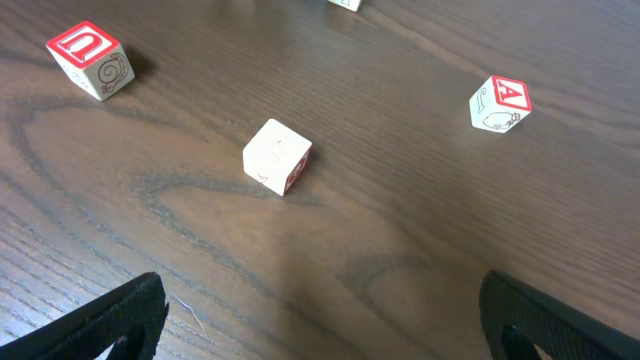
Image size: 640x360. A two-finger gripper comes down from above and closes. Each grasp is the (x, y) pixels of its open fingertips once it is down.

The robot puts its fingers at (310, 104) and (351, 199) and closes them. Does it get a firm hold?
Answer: No

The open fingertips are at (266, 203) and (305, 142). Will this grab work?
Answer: Yes

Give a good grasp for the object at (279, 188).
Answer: [[242, 143], [311, 187]]

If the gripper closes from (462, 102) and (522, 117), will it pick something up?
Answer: Yes

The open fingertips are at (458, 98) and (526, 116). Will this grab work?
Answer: Yes

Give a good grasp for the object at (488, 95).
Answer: [[482, 81], [492, 139]]

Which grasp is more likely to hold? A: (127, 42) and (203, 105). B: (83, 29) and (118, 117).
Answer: B

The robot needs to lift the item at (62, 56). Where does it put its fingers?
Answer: [[23, 69], [168, 71]]

